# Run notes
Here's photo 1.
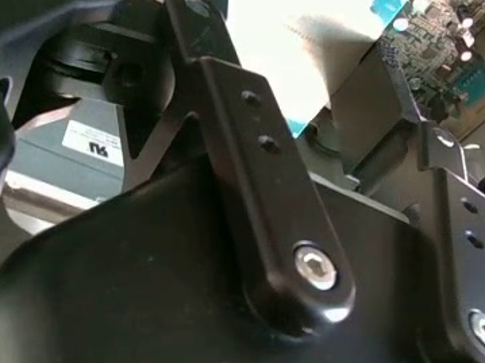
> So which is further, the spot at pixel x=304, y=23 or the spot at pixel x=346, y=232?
spot at pixel x=304, y=23
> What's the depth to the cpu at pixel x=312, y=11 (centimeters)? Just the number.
14.0
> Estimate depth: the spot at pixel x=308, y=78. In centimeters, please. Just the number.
14.8
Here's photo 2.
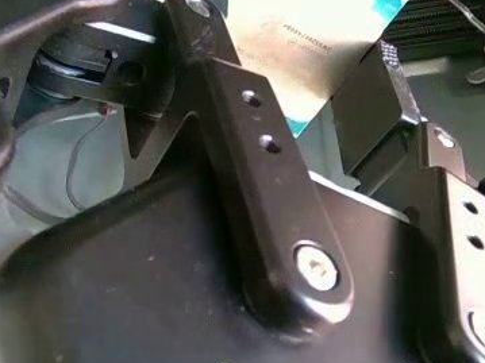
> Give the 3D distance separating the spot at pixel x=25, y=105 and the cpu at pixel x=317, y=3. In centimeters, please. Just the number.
7.3
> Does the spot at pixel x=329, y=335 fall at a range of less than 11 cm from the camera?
Yes.
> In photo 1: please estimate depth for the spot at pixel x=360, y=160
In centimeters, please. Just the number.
13.0
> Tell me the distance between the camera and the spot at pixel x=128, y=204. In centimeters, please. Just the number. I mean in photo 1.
6.6
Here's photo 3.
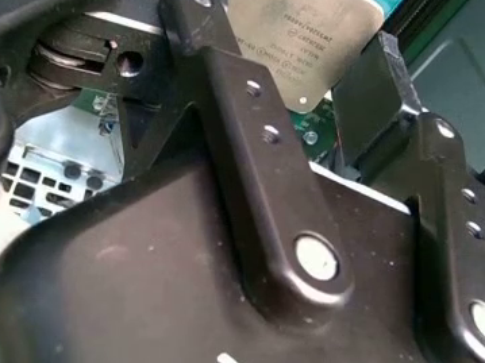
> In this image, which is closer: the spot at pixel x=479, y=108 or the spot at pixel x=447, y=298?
spot at pixel x=447, y=298
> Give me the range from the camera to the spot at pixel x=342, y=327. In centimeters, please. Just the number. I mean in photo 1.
6.6
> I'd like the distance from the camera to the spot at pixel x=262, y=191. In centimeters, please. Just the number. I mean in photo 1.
6.8
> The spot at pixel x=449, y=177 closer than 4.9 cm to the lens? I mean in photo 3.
No.
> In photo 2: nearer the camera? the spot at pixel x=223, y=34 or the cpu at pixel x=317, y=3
spot at pixel x=223, y=34
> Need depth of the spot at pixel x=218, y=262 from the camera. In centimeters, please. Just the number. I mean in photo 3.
6.3
